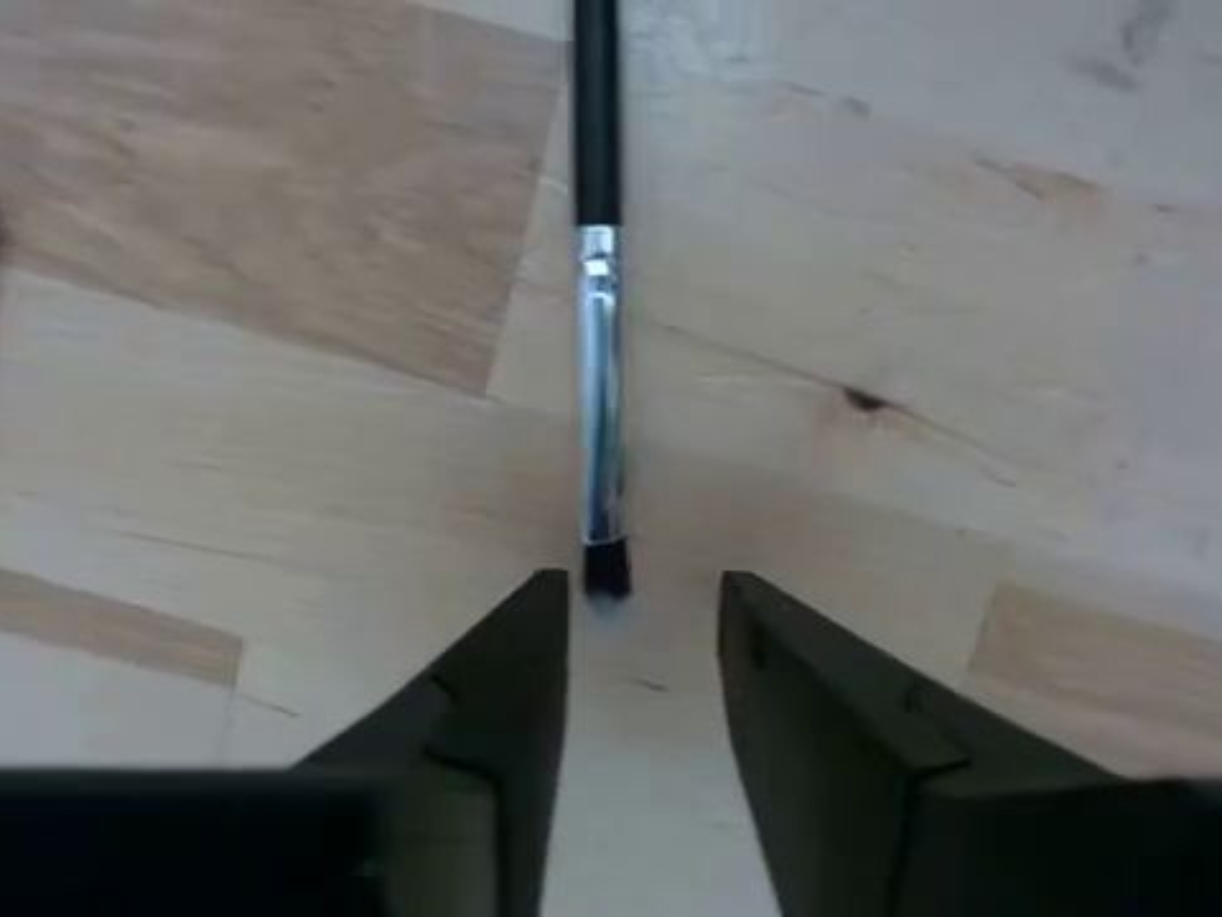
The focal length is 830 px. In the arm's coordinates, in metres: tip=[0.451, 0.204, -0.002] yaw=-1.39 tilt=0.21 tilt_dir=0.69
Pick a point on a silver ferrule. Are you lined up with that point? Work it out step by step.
Silver ferrule: at (596, 383)
Spot straight below the gripper: (648, 588)
Error right in the image: about -0.007 m
Error up in the image: about 0.028 m
Image right, in the arm's axes = (cos(yaw), sin(yaw)) = (cos(-1.39), sin(-1.39)) = (0.180, -0.984)
Image up, in the arm's axes = (-sin(yaw), cos(yaw)) = (0.984, 0.180)
Move = error right * image right + error up * image up = -0.007 * (0.180, -0.984) + 0.028 * (0.984, 0.180) = (0.026, 0.012) m
Target = tip + move = (0.451, 0.204) + (0.026, 0.012) = (0.477, 0.216) m
Length of the move = sqrt(0.026^2 + 0.012^2) = 0.029 m
Lined up (within 0.02 m)? 0.029 >= 0.02, so no
